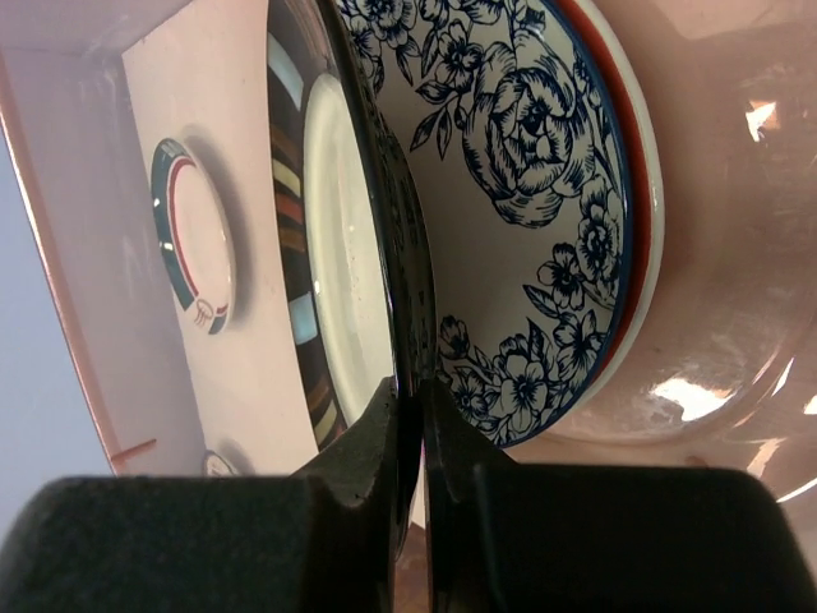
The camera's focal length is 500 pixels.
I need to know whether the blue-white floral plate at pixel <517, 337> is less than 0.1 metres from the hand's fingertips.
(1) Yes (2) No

(1) Yes

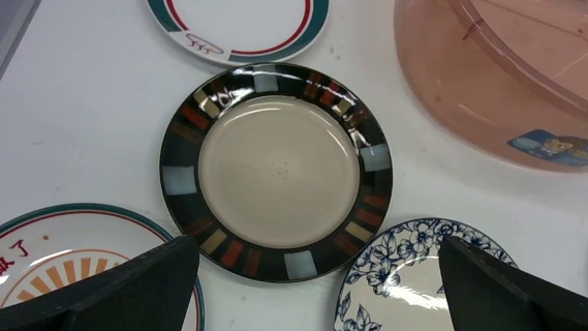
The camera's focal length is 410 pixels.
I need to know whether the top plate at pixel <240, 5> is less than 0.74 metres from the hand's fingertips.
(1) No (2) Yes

(2) Yes

